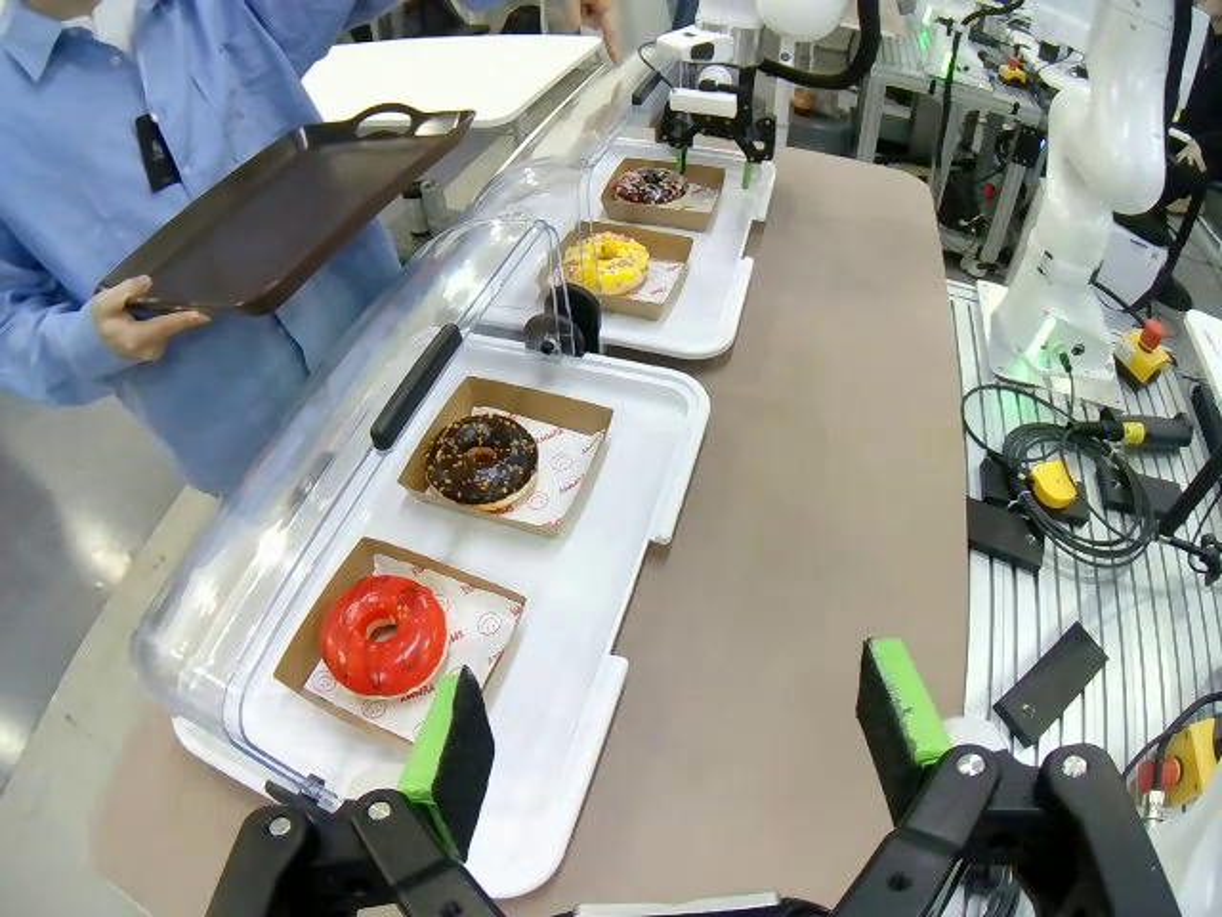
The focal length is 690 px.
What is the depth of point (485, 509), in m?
0.53
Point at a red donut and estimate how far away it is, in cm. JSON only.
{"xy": [384, 629], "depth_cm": 45.6}
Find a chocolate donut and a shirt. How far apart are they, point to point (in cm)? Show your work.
Chocolate donut: pixel (482, 467), depth ~ 54.0 cm
Shirt: pixel (214, 67), depth ~ 47.7 cm
Difference in the image plane ~ 44.1 cm
Depth difference = 54.0 - 47.7 = 6.3 cm
Straight-line distance = sqrt(difference in the image plane**2 + depth difference**2) = sqrt(44.1**2 + 6.3**2) = 44.5 cm
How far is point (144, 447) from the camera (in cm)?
168.9
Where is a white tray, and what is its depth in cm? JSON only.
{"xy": [554, 688], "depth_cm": 45.2}
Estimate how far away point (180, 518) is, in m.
1.51
